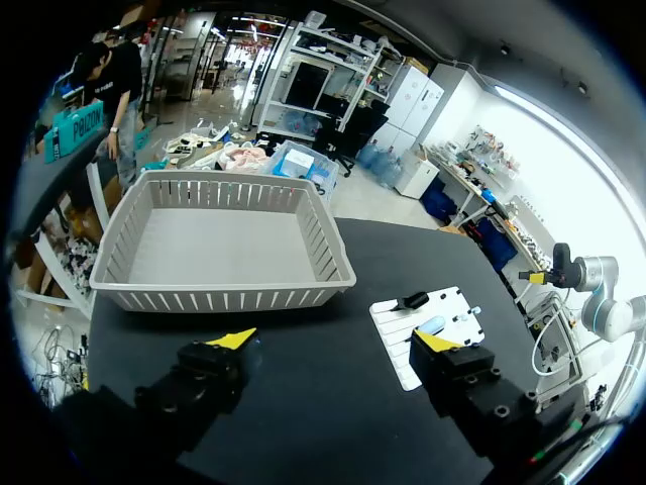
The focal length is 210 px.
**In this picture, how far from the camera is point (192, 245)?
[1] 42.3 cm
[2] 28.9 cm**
[2]

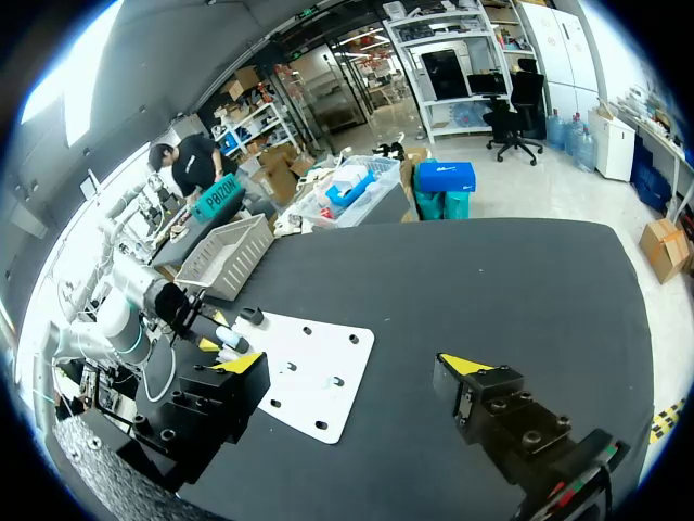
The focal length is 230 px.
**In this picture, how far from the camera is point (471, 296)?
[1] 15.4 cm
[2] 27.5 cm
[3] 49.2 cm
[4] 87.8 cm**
[2]

